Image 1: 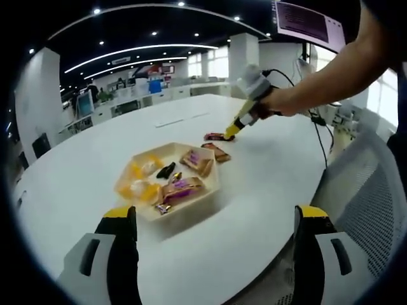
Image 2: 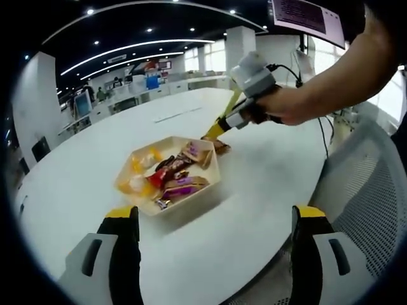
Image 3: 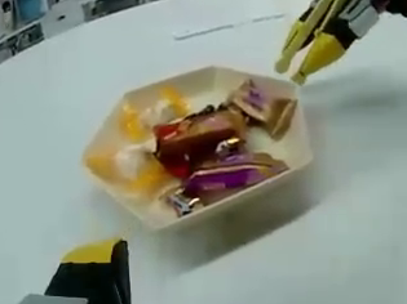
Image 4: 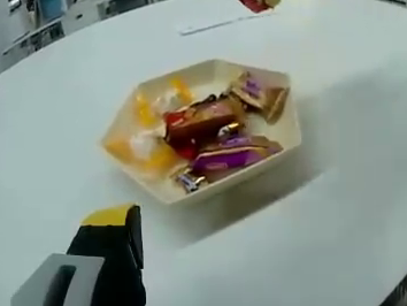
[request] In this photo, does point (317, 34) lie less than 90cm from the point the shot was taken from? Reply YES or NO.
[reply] YES
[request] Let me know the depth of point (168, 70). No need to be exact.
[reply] About 40cm.
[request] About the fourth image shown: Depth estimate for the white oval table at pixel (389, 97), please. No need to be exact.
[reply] Depth: 24cm.
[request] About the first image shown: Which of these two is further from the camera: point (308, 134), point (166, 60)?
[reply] Point (166, 60), by depth.
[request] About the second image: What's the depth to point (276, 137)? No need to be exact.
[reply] It's about 37cm away.
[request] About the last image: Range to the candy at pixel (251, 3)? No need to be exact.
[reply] Approximately 22cm.
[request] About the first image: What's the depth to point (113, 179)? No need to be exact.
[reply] About 26cm from the camera.
